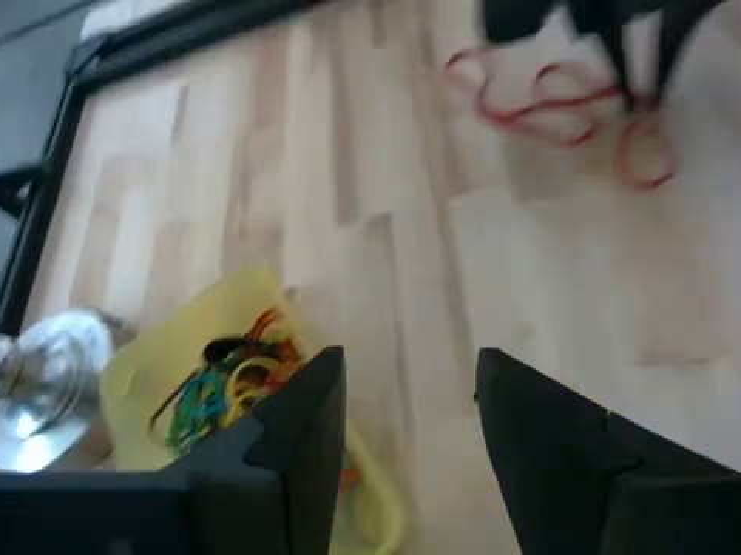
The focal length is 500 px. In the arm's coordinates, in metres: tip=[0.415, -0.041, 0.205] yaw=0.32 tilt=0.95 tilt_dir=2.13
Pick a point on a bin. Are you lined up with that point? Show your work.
Bin: at (178, 392)
Spot straight below the gripper: (502, 500)
Error right in the image ≈ -0.196 m
Error up in the image ≈ 0.070 m
Image right, in the arm's axes = (cos(yaw), sin(yaw)) = (cos(0.32), sin(0.32)) = (0.949, 0.315)
Image up, in the arm's axes = (-sin(yaw), cos(yaw)) = (-0.315, 0.949)
Move = error right × image right + error up × image up = -0.196 × (0.949, 0.315) + 0.070 × (-0.315, 0.949) = (-0.208, 0.005) m
Goal = tip + move = (0.415, -0.041) + (-0.208, 0.005) = (0.207, -0.036) m
Length of the move = √((-0.208)² + 0.005²) = 0.208 m
Lined up (within 0.02 m)? 0.208 ≥ 0.02, so no
